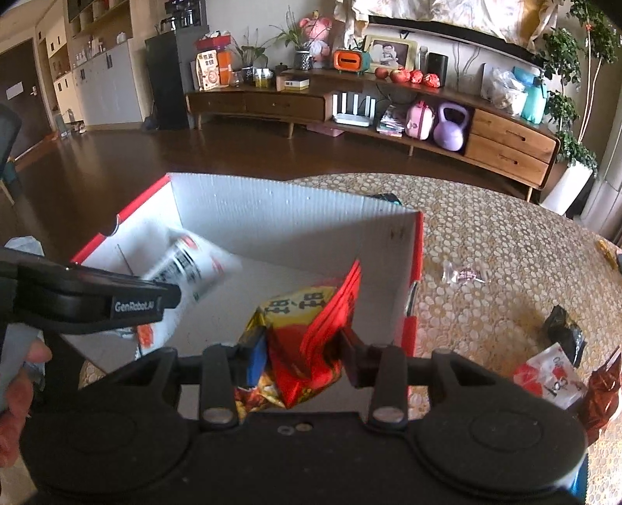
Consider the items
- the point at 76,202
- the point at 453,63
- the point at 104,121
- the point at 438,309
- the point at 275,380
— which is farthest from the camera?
the point at 104,121

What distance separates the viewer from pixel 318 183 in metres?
0.473

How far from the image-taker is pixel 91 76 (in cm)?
212.2

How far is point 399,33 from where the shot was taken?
1288mm

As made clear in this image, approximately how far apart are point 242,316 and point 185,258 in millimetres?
103

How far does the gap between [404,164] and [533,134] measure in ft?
2.646

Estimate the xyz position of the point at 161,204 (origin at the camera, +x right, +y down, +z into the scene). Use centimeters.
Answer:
(-16.5, -7.0, 30.1)

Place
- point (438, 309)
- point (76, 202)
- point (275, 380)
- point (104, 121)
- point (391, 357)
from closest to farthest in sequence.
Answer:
point (391, 357) → point (275, 380) → point (438, 309) → point (76, 202) → point (104, 121)

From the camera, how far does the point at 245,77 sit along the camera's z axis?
1.774 meters

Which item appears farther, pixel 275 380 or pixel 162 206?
pixel 162 206

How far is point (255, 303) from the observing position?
303 millimetres

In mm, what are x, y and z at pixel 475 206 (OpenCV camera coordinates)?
(297, -101, 434)

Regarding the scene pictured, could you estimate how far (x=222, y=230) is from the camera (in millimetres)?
334

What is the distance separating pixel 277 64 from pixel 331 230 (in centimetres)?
205.8

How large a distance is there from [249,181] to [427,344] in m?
0.241

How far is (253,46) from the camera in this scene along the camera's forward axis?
1.718 meters

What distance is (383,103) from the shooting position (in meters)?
1.554

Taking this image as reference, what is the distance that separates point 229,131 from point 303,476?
2.325m

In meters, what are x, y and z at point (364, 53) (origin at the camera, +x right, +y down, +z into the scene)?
(0.350, -1.237, 1.340)

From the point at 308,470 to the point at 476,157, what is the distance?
66.66 inches

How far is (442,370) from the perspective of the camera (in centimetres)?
7.5

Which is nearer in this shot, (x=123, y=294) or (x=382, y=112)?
(x=123, y=294)

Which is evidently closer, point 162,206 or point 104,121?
point 162,206
